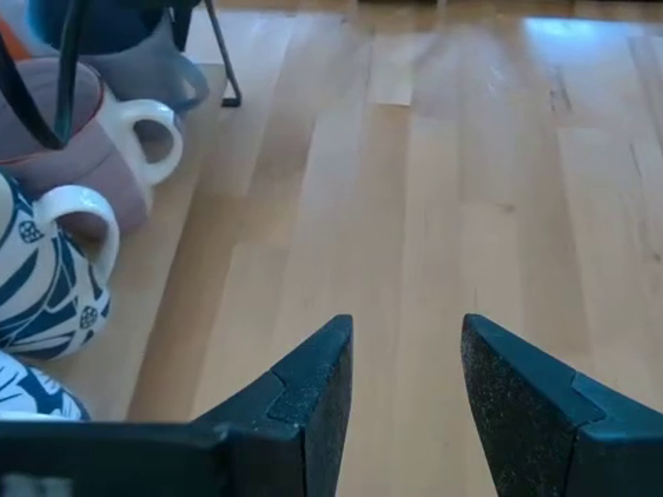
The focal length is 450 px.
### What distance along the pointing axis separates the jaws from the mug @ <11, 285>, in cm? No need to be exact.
That'd be 10 centimetres.

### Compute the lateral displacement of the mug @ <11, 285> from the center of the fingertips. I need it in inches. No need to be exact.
Just about 7 inches to the left.

